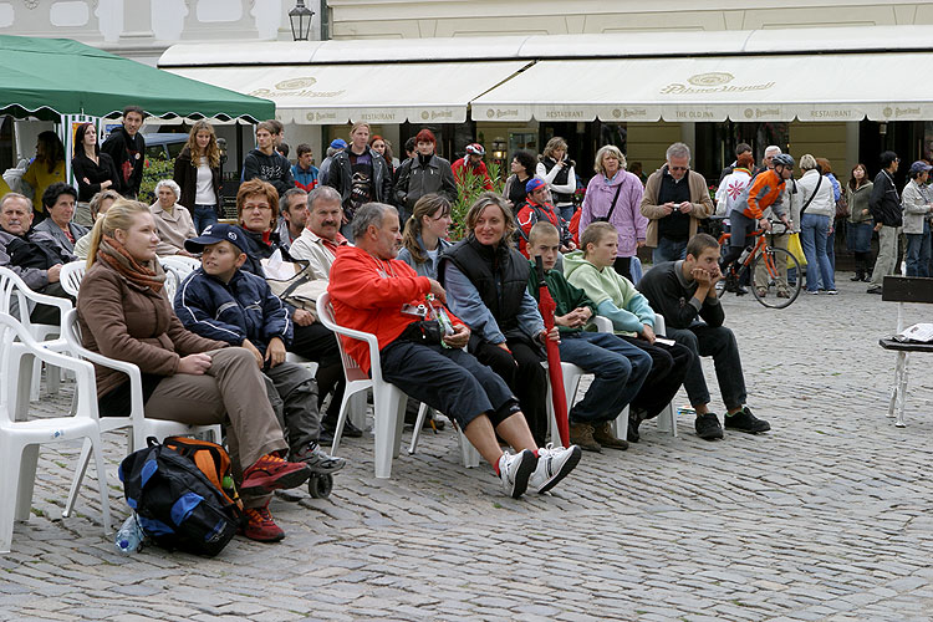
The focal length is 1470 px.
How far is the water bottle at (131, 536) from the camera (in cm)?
560.9
